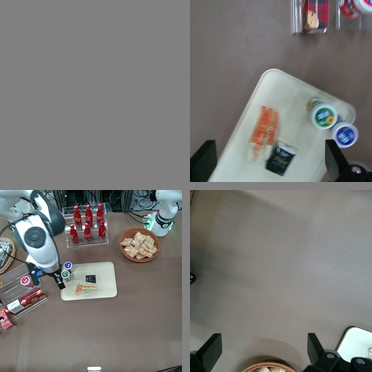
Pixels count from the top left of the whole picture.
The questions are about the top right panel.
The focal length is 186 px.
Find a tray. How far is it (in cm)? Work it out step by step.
Pixel: (291, 101)
Edges: (236, 126), (325, 171)
Span in pixels = sqrt((325 - 236)^2 + (171 - 126)^2) = 100 px
Actual span ≈ 27.1 cm
Depth = focal length * actual span / span in pixels = 186 * 27.1 / 100 = 50.4 cm
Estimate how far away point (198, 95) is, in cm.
46.1
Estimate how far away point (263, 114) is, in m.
0.454
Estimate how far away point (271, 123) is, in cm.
42.7
